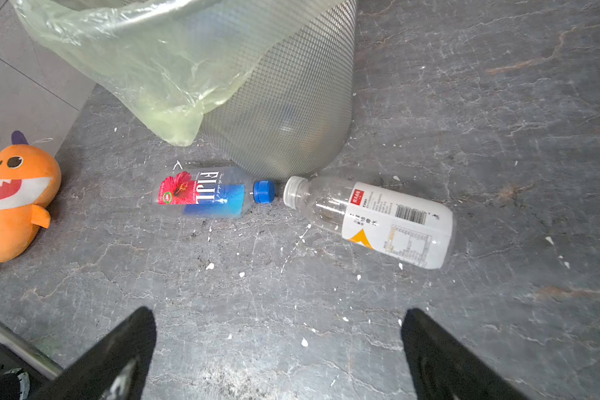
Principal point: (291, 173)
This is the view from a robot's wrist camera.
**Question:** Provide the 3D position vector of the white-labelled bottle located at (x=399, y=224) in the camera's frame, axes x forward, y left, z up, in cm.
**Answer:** (25.9, -11.9, -4.8)

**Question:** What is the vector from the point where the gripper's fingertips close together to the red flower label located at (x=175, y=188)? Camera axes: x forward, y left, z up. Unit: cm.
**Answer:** (26.2, 15.1, 3.1)

